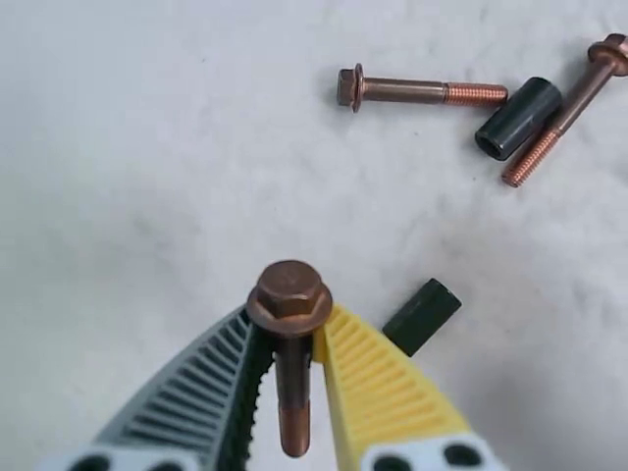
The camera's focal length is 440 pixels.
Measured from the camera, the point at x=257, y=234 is 21.0 cm away.
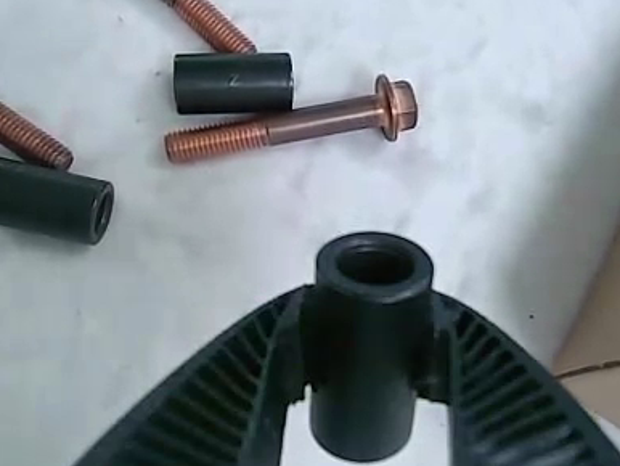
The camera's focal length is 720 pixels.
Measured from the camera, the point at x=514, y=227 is 21.4 cm away.
